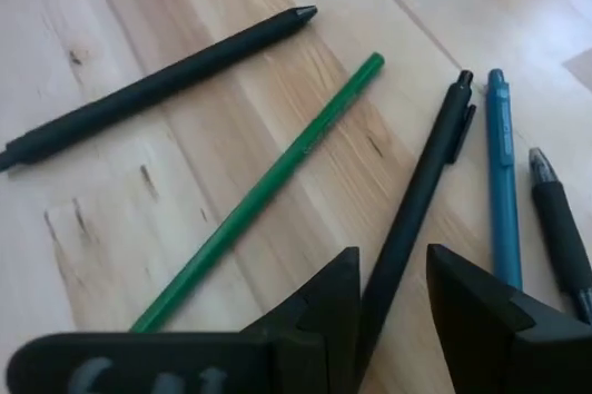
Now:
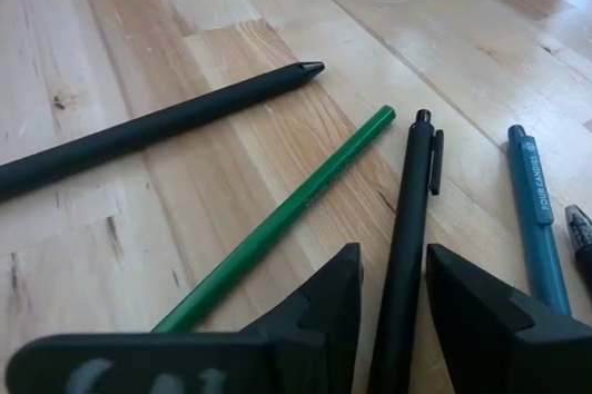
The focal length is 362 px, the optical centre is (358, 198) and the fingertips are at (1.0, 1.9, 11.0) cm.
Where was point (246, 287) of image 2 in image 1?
[262, 224]
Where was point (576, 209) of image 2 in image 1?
[538, 152]
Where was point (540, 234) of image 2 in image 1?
[502, 175]
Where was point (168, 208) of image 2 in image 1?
[189, 156]
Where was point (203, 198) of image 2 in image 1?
[218, 147]
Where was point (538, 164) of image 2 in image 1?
[508, 111]
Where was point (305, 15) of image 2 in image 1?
out of view
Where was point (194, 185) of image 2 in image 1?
[208, 135]
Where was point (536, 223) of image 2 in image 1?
[500, 165]
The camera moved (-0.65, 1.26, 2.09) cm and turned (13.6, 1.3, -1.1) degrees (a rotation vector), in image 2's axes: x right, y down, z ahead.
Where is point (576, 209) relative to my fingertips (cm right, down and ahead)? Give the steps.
Same point in image 1: (538, 152)
Lens distortion: small
Without the rotation = (538, 152) rotated by (-13.6, -1.3, 1.1) degrees = (528, 242)
Shift in x = 528 - 576 = -48 px
Pixels from centre = 528 - 358 = 170 px
Depth = (focal length × move right - pixels from centre × move ahead) / shift = (362 × (-0.65) - 170 × 2.09) / (-48) = (-235.3 - 355.3) / (-48) = -590.6 / (-48) = 12.3 cm
Right of the camera = (x - centre x) × depth / focal length = (576 - 358) × 12.3 / 362 = 7.4 cm
Down from the camera = (y - centre y) × depth / focal length = (209 - 198) × 12.3 / 362 = 0.4 cm
From the fingertips = (right, down, depth) - fingertips = (7.4, 0.4, 12.3) - (1.0, 1.9, 11.0) = (6.4, -1.5, 1.3) cm
Would closing now pinch that exact spot? no
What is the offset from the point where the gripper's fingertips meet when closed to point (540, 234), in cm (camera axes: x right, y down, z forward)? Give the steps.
Same point in image 1: (502, 175)
Lens distortion: small
Without the rotation = (502, 175) rotated by (-13.6, -1.3, 1.1) degrees = (494, 264)
Shift in x = 494 - 540 = -46 px
Pixels from centre = 494 - 358 = 136 px
Depth = (focal length × move right - pixels from centre × move ahead) / shift = (362 × (-0.65) - 136 × 2.09) / (-46) = (-235.3 - 284.24) / (-46) = -519.54 / (-46) = 11.3 cm
Right of the camera = (x - centre x) × depth / focal length = (540 - 358) × 11.3 / 362 = 5.7 cm
Down from the camera = (y - centre y) × depth / focal length = (234 - 198) × 11.3 / 362 = 1.1 cm
From the fingertips = (right, down, depth) - fingertips = (5.7, 1.1, 11.3) - (1.0, 1.9, 11.0) = (4.7, -0.8, 0.3) cm
Would closing now pinch that exact spot? maybe
